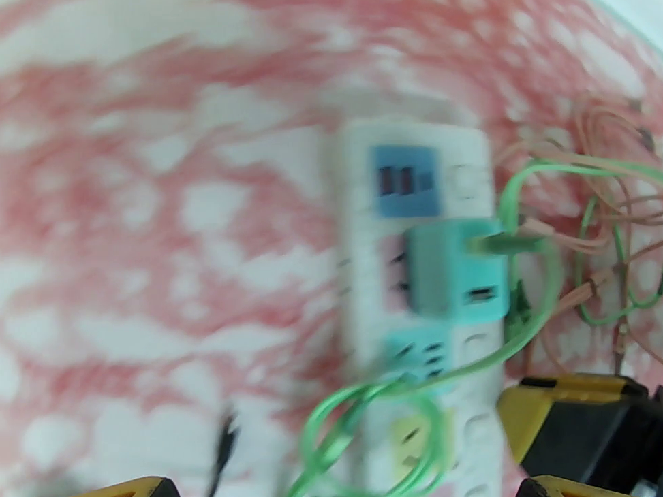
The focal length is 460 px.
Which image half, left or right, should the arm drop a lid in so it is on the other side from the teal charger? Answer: left
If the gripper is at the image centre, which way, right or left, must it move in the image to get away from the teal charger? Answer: left
